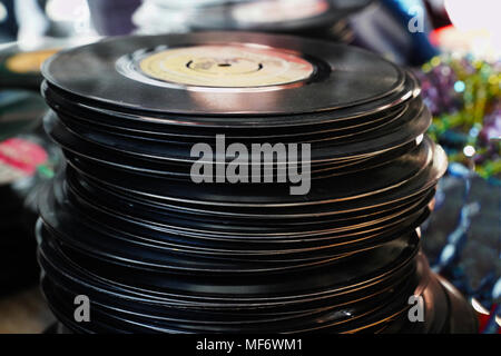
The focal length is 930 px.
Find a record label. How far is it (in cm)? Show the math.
Pixel: (226, 66)
Opposite edges: (139, 63), (313, 68)
Size in the image = √((313 − 139)² + (68 − 63)²) = 174 px
True size ≈ 8.5 cm
Distance = focal length × true size ÷ size in the image = 930 × 8.5 ÷ 174 = 45.4 cm
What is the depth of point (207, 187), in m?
0.382
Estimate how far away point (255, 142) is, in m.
0.374
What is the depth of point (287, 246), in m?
0.387
